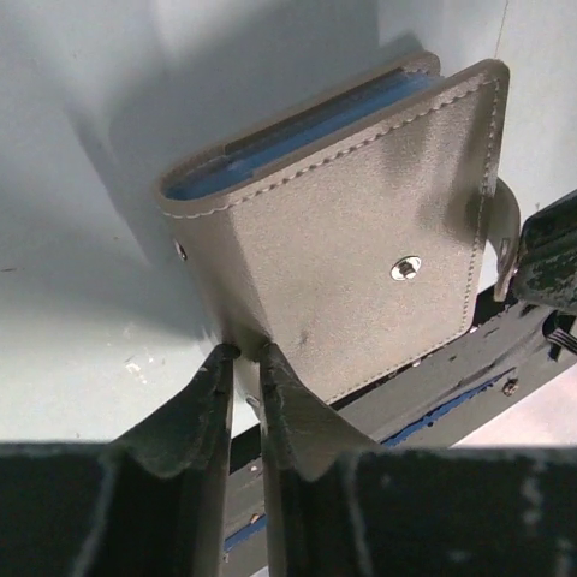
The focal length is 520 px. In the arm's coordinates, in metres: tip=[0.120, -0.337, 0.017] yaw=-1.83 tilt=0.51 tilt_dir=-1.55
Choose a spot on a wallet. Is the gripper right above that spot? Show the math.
Wallet: pixel (334, 213)
Where the gripper would land: (232, 335)
Offset right in the picture ≈ 0.018 m
Offset up in the picture ≈ 0.049 m
Picture right, in the arm's axes = (cos(yaw), sin(yaw)) = (cos(-1.83), sin(-1.83)) = (-0.256, -0.967)
Picture up, in the arm's axes = (-sin(yaw), cos(yaw)) = (0.967, -0.256)
Move = offset right × picture right + offset up × picture up = 0.018 × (-0.256, -0.967) + 0.049 × (0.967, -0.256) = (0.043, -0.030) m
New position = tip + move = (0.120, -0.337) + (0.043, -0.030) = (0.163, -0.367) m
Distance to move = √(0.043² + (-0.030)²) = 0.052 m
Lined up (within 0.02 m)? 0.052 ≥ 0.02, so no
